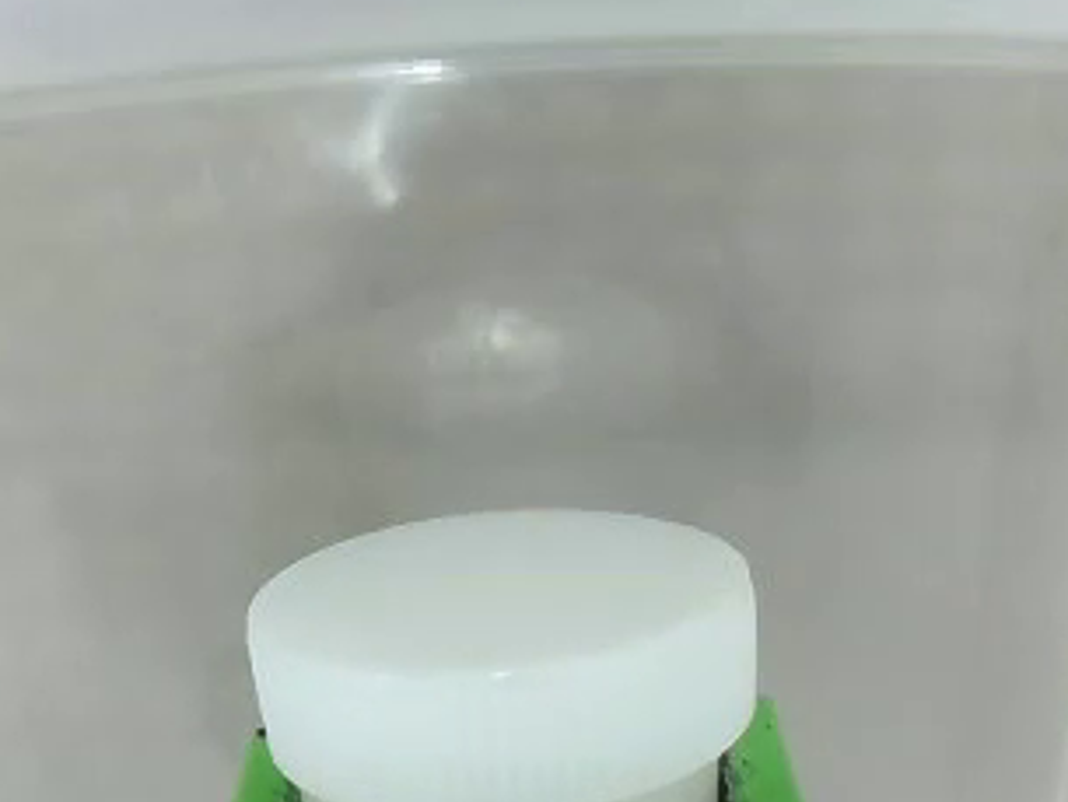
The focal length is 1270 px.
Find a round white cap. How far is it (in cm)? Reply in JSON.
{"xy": [491, 667], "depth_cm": 11.8}
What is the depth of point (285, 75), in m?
0.144
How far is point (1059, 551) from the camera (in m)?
0.173
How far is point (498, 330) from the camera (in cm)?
15.9
